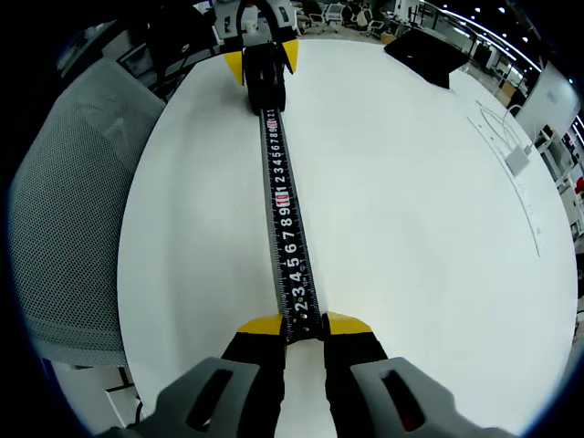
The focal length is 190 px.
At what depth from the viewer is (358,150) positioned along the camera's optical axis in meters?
0.184

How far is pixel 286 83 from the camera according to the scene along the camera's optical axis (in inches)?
9.80

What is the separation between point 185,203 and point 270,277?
0.364 feet

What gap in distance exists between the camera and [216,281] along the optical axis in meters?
0.137

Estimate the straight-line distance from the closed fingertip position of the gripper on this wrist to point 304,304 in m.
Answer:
0.014

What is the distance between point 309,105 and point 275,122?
6.6 cm

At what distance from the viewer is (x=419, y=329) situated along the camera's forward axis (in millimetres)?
116

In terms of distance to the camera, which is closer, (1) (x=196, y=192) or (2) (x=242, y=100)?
(1) (x=196, y=192)

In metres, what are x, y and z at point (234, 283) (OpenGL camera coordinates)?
(-0.049, -0.045, -0.137)

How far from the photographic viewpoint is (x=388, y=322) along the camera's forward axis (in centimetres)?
12.2

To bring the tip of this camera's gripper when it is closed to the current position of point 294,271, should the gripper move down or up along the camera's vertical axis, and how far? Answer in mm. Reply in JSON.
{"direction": "up", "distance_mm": 30}

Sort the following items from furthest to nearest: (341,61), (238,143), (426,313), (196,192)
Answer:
(341,61) > (238,143) > (196,192) > (426,313)

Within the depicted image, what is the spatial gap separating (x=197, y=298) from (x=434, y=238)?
210 millimetres

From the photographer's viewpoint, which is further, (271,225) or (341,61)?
(341,61)

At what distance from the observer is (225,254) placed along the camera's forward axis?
146mm

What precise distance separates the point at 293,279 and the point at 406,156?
0.176 m

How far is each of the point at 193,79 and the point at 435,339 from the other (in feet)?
1.925

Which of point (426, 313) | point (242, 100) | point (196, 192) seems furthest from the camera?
point (242, 100)

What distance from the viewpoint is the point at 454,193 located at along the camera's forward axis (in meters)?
0.164

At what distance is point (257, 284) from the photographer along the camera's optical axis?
13.6 centimetres

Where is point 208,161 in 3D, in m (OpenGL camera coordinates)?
(-0.098, 0.067, -0.185)

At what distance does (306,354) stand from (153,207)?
0.203m

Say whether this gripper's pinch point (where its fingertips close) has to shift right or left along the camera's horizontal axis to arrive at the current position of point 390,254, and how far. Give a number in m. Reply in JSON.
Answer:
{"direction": "right", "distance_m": 0.068}

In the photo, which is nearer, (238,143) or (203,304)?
(203,304)

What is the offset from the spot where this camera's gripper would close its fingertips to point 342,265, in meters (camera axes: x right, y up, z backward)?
(0.028, 0.031, -0.015)

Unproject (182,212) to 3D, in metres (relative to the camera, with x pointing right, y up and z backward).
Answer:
(-0.113, 0.011, -0.162)

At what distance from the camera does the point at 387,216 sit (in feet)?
0.507
